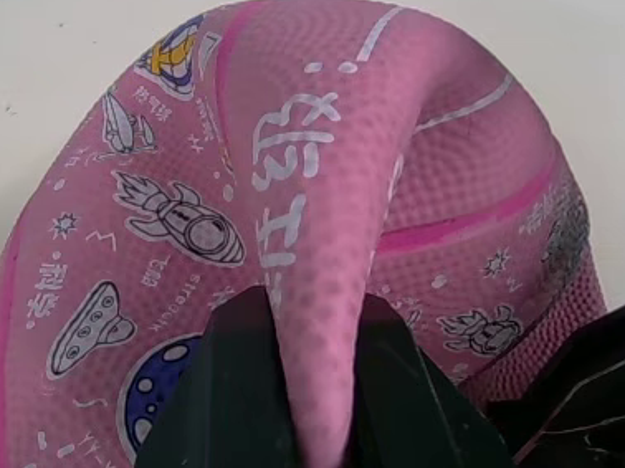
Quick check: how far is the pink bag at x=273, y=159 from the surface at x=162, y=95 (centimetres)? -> 5.9
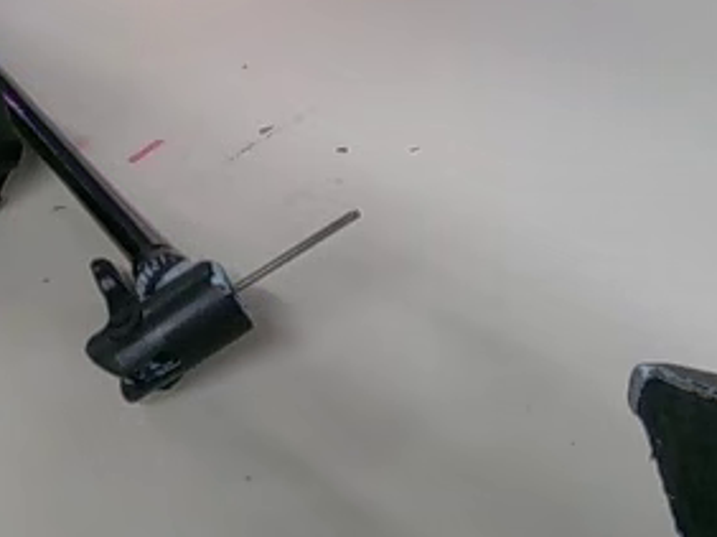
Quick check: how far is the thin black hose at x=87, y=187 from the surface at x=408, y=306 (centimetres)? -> 8.0
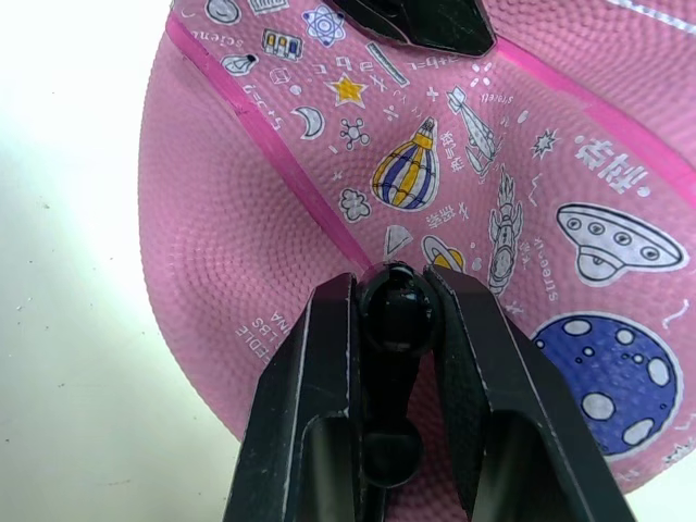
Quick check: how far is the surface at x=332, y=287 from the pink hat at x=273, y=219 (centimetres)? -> 2.4
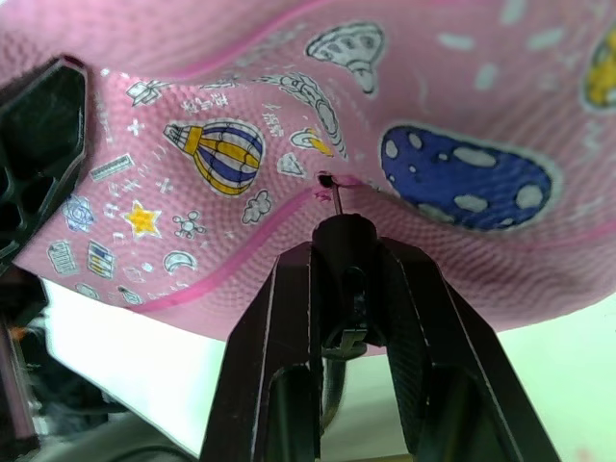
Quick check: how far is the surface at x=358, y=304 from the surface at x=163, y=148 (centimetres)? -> 6.0
